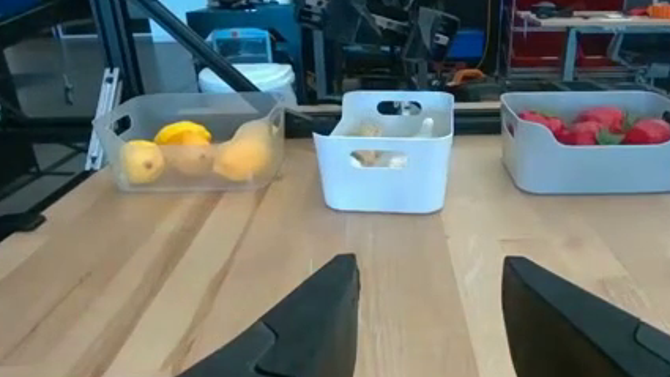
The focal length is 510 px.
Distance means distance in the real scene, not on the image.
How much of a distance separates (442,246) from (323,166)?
0.460 ft

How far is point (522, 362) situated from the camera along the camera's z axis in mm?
90

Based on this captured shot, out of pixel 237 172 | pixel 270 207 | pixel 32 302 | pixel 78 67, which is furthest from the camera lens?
pixel 78 67

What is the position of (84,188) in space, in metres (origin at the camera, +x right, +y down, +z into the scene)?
(-0.289, 0.000, 0.624)

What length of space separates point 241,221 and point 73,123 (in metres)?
0.435

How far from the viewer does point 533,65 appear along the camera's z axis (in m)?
3.595

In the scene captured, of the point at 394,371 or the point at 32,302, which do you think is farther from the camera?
the point at 32,302

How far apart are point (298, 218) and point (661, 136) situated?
0.390 metres

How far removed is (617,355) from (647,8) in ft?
12.931

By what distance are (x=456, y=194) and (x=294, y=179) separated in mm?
194

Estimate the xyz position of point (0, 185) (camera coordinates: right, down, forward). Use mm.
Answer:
(-1724, -15, 2818)

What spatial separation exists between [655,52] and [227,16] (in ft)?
9.118

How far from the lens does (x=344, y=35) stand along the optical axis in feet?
1.759

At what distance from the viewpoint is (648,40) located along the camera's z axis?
326.1cm

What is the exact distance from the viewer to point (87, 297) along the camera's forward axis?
1.359ft

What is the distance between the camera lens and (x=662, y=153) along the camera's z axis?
493 mm

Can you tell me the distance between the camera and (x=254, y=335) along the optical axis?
0.071 meters

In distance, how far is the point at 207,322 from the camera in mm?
375

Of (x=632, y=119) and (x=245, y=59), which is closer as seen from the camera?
(x=632, y=119)

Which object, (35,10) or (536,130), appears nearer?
(536,130)

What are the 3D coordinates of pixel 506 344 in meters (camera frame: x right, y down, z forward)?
(0.114, 0.103, 0.328)

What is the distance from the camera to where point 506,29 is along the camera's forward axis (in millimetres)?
3795

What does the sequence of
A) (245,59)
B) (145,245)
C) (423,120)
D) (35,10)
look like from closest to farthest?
(145,245) < (423,120) < (35,10) < (245,59)
